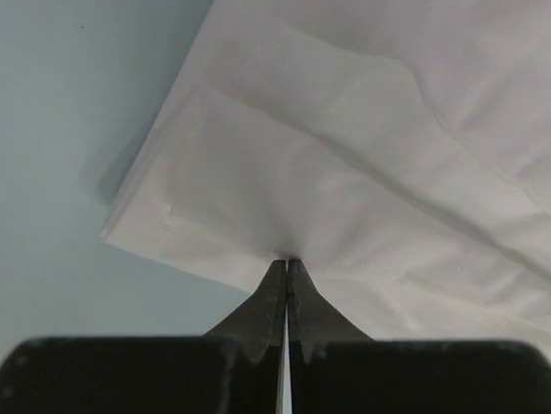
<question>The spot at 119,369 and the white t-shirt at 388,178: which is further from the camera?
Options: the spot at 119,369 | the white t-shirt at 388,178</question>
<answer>the white t-shirt at 388,178</answer>
